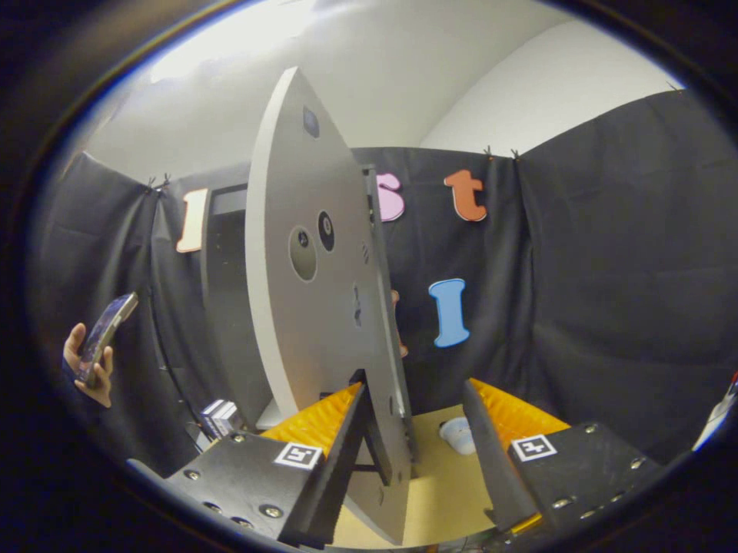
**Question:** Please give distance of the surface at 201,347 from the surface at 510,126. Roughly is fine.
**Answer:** roughly 86 inches

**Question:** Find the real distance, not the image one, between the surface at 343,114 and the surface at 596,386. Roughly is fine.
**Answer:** roughly 117 inches

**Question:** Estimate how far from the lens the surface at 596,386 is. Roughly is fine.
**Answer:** roughly 25 inches

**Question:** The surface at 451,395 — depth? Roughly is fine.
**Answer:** roughly 44 inches

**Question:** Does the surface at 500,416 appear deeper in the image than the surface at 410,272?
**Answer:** no

